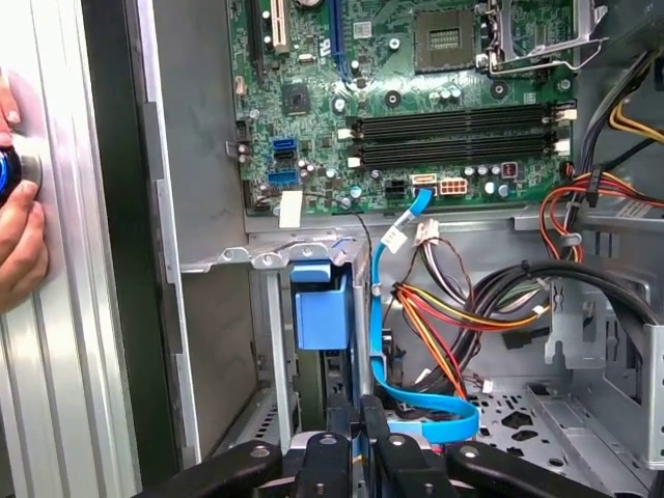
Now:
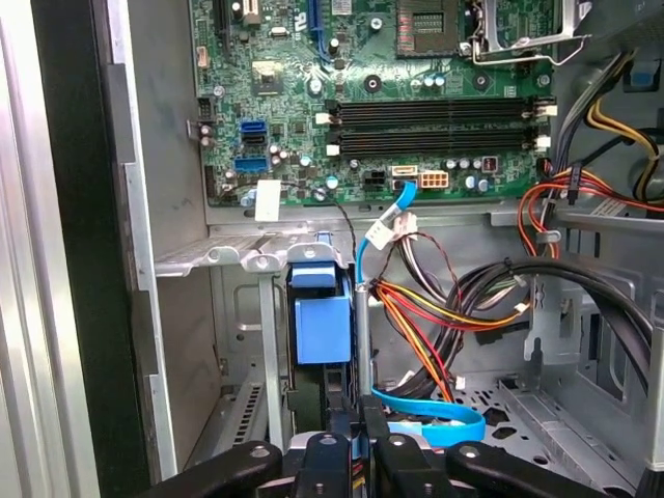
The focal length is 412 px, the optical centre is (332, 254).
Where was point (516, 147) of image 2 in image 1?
[537, 152]
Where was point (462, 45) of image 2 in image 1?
[478, 56]
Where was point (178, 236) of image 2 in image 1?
[216, 242]
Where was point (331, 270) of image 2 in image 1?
[327, 267]
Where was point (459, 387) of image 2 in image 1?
[486, 391]
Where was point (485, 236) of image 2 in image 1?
[510, 240]
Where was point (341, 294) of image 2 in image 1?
[338, 288]
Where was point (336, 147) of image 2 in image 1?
[357, 159]
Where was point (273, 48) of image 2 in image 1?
[301, 73]
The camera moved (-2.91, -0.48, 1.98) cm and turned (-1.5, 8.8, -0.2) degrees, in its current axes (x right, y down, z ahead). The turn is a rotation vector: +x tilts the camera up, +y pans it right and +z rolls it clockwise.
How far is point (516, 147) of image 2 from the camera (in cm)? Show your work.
Match in image 1: (537, 152)
Lens distortion: small
Corrected for the turn = (537, 152) rotated by (1.5, -8.8, 0.2) degrees = (465, 148)
Parallax in x = 465 − 516 = -51 px
Pixels from centre = 465 − 332 = 133 px
Depth = (focal length × move right − pixels from centre × move ahead) / parallax = (412 × (-2.91) − 133 × 1.98) / (-51) = (-1198.92 − 263.34) / (-51) = -1462.26 / (-51) = 28.7 cm
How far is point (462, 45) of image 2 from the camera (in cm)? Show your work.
Match in image 1: (478, 56)
Lens distortion: small
Corrected for the turn = (478, 56) rotated by (1.5, -8.8, 0.2) degrees = (412, 51)
Parallax in x = 412 − 462 = -50 px
Pixels from centre = 412 − 332 = 80 px
Depth = (focal length × move right − pixels from centre × move ahead) / parallax = (412 × (-2.91) − 80 × 1.98) / (-50) = (-1198.92 − 158.4) / (-50) = -1357.32 / (-50) = 27.1 cm
